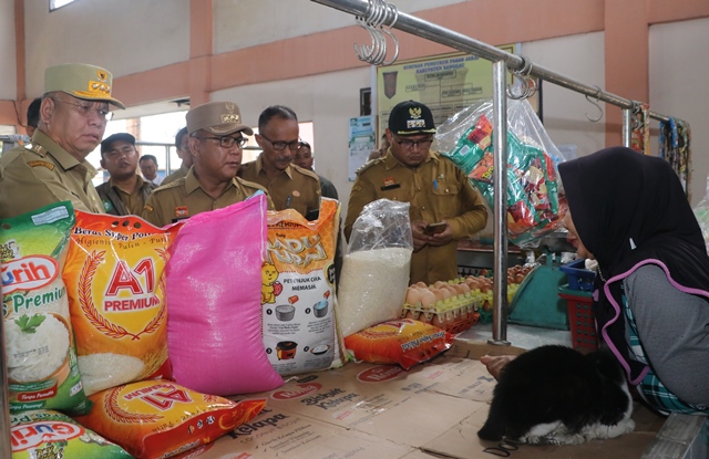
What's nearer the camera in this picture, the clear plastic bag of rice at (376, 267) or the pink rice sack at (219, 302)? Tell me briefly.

The pink rice sack is the nearer one.

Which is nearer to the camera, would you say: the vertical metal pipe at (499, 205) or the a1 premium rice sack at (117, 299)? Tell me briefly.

That's the a1 premium rice sack.

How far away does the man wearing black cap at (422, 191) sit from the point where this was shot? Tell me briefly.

The camera is 13 ft from the man wearing black cap at (422, 191).

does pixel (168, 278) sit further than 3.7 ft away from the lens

Yes.

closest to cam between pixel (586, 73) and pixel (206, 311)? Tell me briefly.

Should be pixel (206, 311).

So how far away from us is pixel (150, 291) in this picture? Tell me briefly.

Maybe 7 ft.

